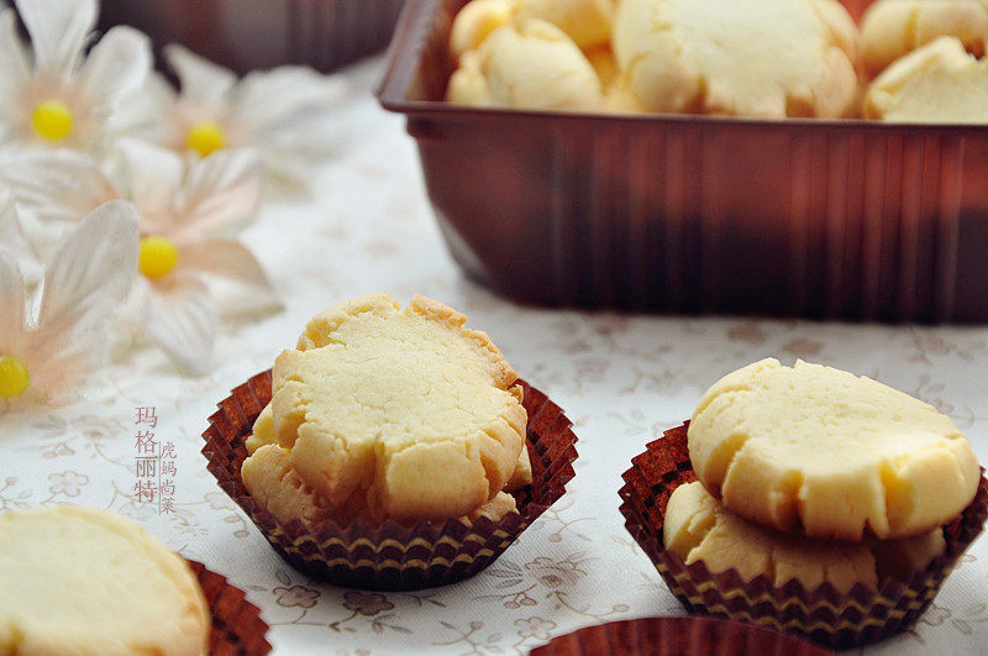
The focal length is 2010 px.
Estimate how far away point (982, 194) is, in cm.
36.3
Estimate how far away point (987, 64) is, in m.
0.370
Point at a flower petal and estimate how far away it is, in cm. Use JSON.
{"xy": [90, 274], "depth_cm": 34.3}
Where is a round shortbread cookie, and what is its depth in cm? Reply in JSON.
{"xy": [830, 454], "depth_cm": 28.9}
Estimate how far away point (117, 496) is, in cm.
33.5
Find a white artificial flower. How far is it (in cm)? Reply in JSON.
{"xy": [246, 114], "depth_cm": 43.7}
